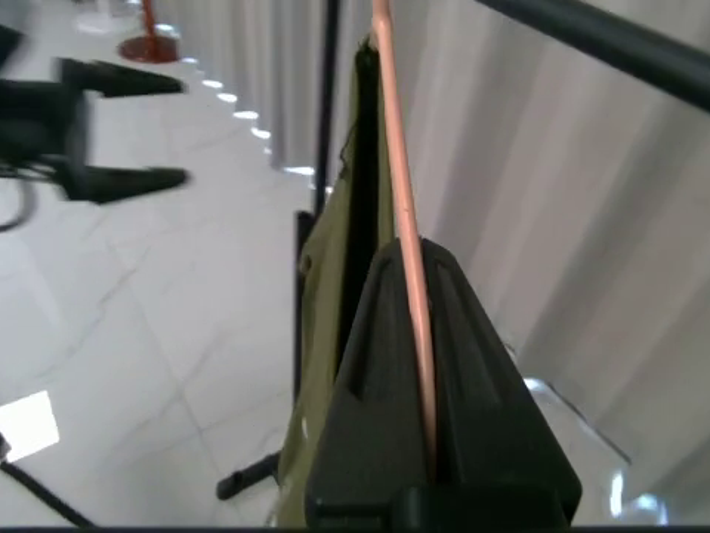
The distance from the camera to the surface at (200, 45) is 2.60 m.
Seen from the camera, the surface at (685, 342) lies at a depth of 1.02 m.
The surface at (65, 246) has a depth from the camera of 1.64 m.
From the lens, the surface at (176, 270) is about 1.61 m away.
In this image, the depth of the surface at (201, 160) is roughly 2.08 m.
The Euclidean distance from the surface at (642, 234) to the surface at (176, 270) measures 1.37 m.
